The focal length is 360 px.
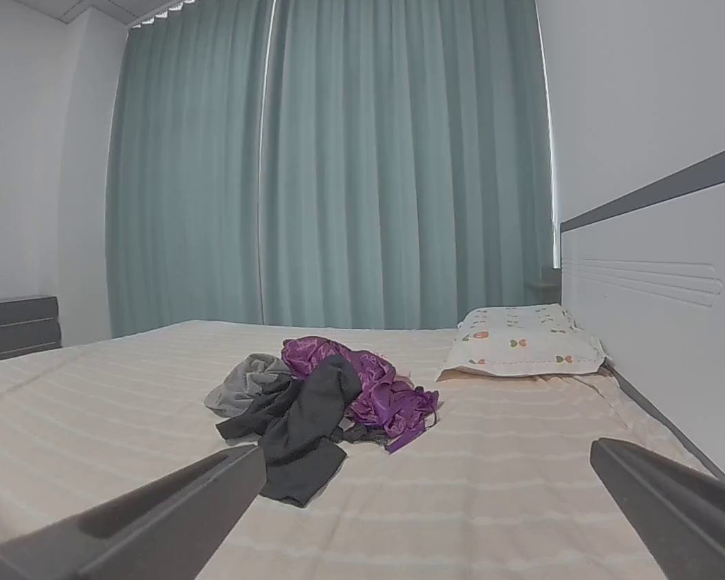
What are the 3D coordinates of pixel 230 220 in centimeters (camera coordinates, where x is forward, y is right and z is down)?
(226.0, -85.6, -43.5)

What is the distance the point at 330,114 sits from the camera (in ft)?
6.489

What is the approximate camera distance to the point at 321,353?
0.841m

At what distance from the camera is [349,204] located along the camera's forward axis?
6.518 ft

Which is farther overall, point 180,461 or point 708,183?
point 180,461

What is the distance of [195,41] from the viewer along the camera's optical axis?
2299 mm

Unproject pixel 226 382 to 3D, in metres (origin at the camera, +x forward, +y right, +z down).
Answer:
(0.794, -0.311, 0.208)

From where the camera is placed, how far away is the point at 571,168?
3.922 feet

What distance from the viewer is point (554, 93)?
1373 mm

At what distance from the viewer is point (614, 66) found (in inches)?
25.32

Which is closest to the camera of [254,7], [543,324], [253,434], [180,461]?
[180,461]

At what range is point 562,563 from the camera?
0.285m

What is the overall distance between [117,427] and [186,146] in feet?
7.401

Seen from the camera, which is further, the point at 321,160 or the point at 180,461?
the point at 321,160

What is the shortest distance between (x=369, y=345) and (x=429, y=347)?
233 mm

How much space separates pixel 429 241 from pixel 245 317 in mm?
1252

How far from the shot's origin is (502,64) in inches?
64.45

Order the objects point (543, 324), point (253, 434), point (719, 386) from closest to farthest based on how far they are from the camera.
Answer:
point (719, 386) < point (253, 434) < point (543, 324)

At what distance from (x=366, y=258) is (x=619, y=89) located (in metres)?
1.492

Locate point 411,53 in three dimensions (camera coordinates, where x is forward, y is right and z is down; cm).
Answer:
(179.1, 24.3, -134.2)

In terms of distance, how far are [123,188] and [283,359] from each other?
269.2cm

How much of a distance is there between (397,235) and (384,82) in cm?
89.0

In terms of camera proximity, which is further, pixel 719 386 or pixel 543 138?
pixel 543 138
